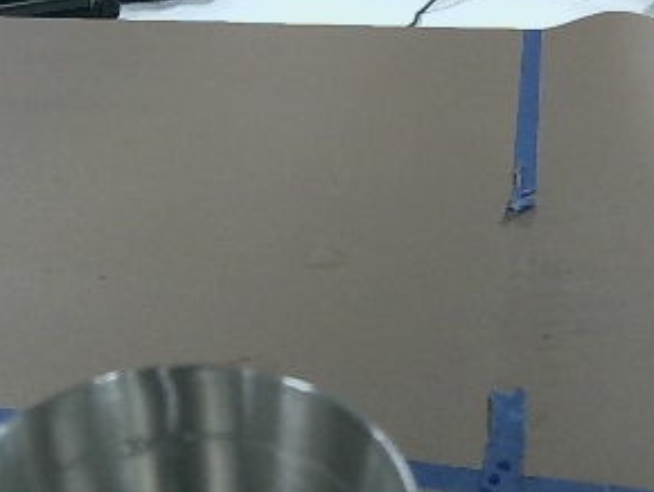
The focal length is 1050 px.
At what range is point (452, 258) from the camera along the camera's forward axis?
1.261 ft

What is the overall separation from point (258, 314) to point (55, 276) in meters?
0.080

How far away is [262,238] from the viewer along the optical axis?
401 mm

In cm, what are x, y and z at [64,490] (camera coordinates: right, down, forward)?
(-2.9, 2.7, 11.9)

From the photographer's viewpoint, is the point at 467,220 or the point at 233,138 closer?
the point at 467,220

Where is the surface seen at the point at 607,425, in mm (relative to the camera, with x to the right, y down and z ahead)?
(77, 49, 301)

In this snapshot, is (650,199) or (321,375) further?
(650,199)

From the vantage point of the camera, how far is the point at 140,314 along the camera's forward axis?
35.6cm

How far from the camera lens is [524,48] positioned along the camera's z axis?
597 mm

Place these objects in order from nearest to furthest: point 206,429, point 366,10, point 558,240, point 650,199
point 206,429 → point 558,240 → point 650,199 → point 366,10

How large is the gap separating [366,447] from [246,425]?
0.016 metres

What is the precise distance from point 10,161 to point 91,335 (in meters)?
0.161

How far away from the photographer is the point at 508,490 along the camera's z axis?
0.278 meters

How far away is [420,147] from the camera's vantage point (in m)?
0.474

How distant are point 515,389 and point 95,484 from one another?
0.695ft

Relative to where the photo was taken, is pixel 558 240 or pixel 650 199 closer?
pixel 558 240

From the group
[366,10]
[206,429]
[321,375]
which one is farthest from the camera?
[366,10]

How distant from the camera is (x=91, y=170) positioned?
46.1 centimetres

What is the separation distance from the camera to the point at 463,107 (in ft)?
1.700

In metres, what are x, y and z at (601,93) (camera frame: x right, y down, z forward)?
(0.136, -0.076, 0.527)

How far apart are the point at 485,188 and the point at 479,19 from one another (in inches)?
23.92

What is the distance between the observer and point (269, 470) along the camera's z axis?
0.123 m

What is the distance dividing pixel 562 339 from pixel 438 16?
72.5cm
